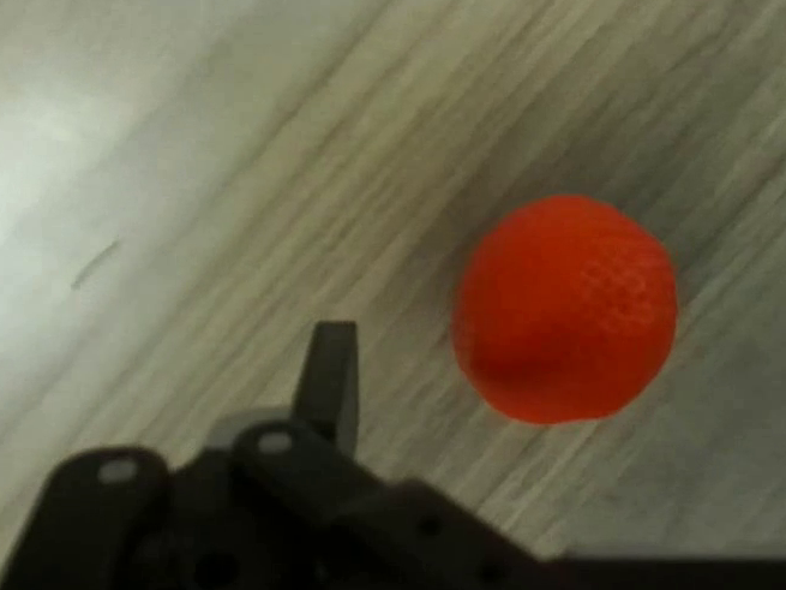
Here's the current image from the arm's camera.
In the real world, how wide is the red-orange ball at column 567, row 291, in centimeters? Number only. 4.1
